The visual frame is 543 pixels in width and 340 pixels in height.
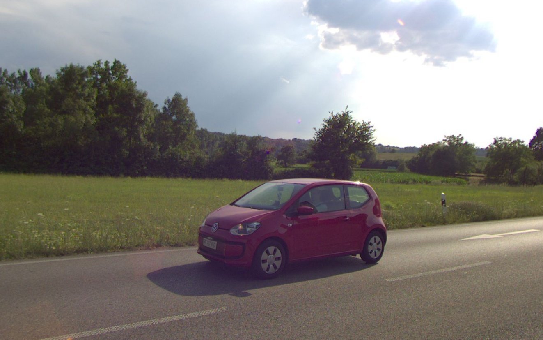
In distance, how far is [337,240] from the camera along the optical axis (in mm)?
6908

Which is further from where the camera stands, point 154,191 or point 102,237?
point 154,191

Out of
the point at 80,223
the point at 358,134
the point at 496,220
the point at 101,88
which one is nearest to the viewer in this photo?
the point at 80,223

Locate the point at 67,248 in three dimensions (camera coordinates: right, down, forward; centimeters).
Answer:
(-385, 141, 727)

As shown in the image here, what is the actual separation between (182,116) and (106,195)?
32745 millimetres

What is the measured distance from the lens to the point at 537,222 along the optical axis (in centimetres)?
1498

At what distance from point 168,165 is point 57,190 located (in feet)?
91.3

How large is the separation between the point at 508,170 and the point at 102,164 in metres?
68.9

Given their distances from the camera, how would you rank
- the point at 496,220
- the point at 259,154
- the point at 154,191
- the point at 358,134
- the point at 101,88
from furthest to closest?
the point at 101,88 → the point at 358,134 → the point at 259,154 → the point at 154,191 → the point at 496,220

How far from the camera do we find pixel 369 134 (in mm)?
53950

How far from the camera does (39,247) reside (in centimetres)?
711

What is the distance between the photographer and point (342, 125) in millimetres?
55418

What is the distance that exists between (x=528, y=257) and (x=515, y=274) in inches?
70.3

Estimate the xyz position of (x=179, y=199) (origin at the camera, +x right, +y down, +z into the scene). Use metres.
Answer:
(-3.60, 1.09, 15.50)

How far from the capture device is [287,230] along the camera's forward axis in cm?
632

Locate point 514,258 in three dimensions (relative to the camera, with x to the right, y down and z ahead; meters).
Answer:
(4.58, 1.63, 8.11)

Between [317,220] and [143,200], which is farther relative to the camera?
[143,200]

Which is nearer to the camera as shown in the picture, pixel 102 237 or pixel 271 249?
pixel 271 249

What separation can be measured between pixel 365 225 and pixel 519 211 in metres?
15.3

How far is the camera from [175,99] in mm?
47614

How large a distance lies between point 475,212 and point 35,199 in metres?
16.1

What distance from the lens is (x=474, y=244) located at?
384 inches

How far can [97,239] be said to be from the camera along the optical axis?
7884 millimetres
